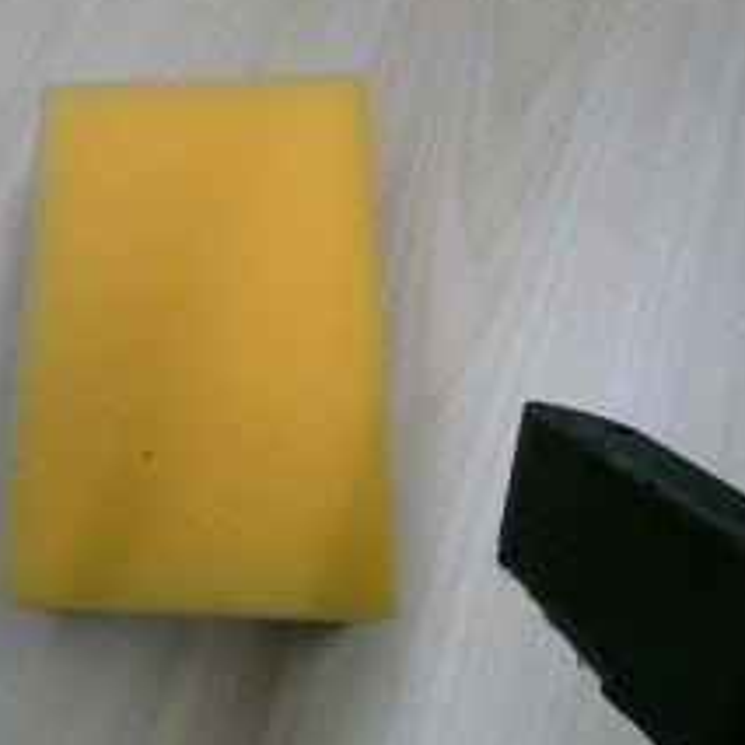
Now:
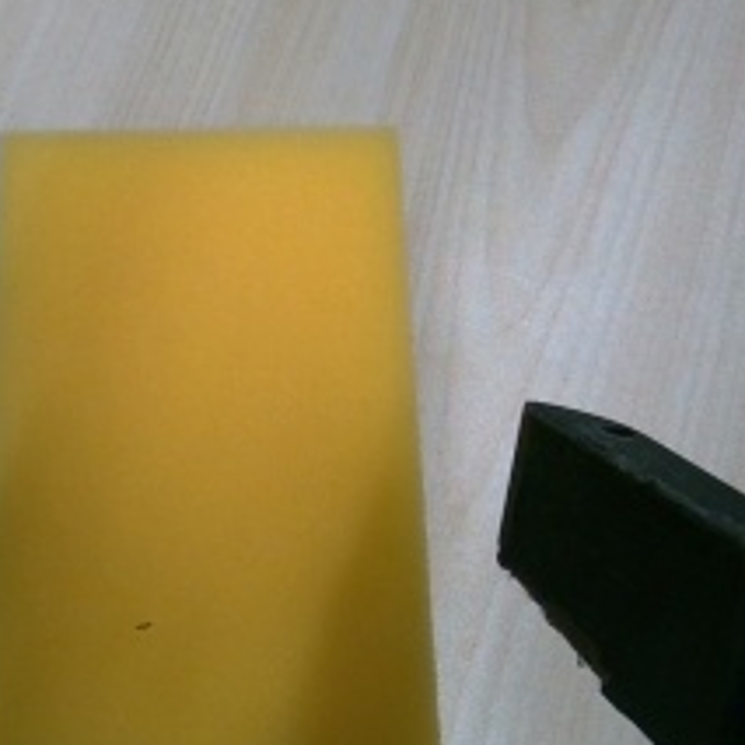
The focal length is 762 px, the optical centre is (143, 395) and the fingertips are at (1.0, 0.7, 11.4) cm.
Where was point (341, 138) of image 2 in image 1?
[318, 84]
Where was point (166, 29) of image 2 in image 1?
[185, 24]
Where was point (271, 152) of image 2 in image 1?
[260, 97]
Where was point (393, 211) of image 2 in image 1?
[365, 157]
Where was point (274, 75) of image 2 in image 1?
[276, 58]
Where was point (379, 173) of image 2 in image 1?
[352, 118]
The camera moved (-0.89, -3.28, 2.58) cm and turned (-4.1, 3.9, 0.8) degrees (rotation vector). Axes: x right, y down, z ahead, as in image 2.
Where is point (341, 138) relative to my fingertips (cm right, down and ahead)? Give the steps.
Same point in image 1: (318, 84)
Lens distortion: small
Without the rotation = (318, 84) rotated by (4.1, -3.9, -0.8) degrees = (264, 21)
Parallax in y = 21 - 138 = -117 px
Pixels from centre = 21 - 395 = -374 px
Depth = (focal length · move down - pixels from centre · move ahead) / parallax = (762 · (-3.28) - (-374) · 2.58) / (-117) = (-2499.36 - (-964.92)) / (-117) = -1534.44 / (-117) = 13.1 cm
Right of the camera = (x - centre x) · depth / focal length = (341 - 143) · 13.1 / 762 = 3.4 cm
Down from the camera = (y - centre y) · depth / focal length = (138 - 395) · 13.1 / 762 = -4.4 cm
Offset = (right, down, depth) - fingertips = (3.4, -4.4, 13.1) - (1.0, 0.7, 11.4) = (2.4, -5.1, 1.7) cm
Would the fingertips close on that exact spot? no
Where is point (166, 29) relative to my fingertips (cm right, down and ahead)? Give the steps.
Same point in image 1: (185, 24)
Lens distortion: small
Without the rotation = (185, 24) rotated by (4.1, -3.9, -0.8) degrees = (128, -46)
Parallax in y = -46 - 29 = -75 px
Pixels from centre = -46 - 395 = -441 px
Depth = (focal length · move down - pixels from centre · move ahead) / parallax = (762 · (-3.28) - (-441) · 2.58) / (-75) = (-2499.36 - (-1137.78)) / (-75) = -1361.58 / (-75) = 18.2 cm
Right of the camera = (x - centre x) · depth / focal length = (166 - 143) · 18.2 / 762 = 0.5 cm
Down from the camera = (y - centre y) · depth / focal length = (29 - 395) · 18.2 / 762 = -8.7 cm
Offset = (right, down, depth) - fingertips = (0.5, -8.7, 18.2) - (1.0, 0.7, 11.4) = (-0.5, -9.4, 6.8) cm
Would the fingertips close on that exact spot? no
